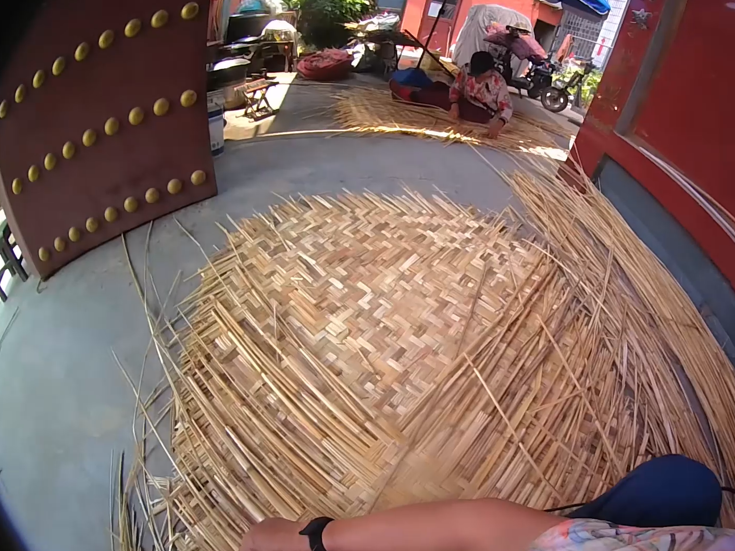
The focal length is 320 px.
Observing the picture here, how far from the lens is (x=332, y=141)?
74.54 inches

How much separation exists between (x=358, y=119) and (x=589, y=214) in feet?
6.103

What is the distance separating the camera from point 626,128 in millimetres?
1201

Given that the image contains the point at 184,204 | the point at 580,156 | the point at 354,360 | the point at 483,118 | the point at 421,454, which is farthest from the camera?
the point at 483,118

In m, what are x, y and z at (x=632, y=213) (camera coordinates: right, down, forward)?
(1.395, -0.366, 1.262)

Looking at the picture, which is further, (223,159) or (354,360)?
(223,159)

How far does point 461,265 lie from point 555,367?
0.434 metres

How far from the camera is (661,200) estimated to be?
1.021 m

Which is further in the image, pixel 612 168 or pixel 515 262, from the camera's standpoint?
pixel 612 168

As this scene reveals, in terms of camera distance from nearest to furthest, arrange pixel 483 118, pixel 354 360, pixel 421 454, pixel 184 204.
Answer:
1. pixel 421 454
2. pixel 354 360
3. pixel 184 204
4. pixel 483 118

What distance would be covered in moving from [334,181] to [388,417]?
101.2cm

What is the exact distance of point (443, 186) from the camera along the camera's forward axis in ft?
4.386

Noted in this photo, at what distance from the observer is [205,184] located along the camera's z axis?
3.804ft

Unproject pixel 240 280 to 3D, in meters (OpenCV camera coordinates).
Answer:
(-0.374, 0.012, 0.882)

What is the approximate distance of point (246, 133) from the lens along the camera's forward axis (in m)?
2.102

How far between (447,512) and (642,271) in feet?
4.713

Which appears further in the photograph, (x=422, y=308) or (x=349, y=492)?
(x=422, y=308)

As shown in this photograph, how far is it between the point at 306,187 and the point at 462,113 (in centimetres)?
244.8

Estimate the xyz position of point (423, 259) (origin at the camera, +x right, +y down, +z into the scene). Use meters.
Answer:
(0.177, -0.051, 1.004)

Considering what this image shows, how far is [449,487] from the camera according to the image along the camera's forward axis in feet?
1.714

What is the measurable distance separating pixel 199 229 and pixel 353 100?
94.56 inches

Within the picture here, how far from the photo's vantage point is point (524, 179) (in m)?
1.584

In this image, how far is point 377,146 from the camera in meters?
1.827
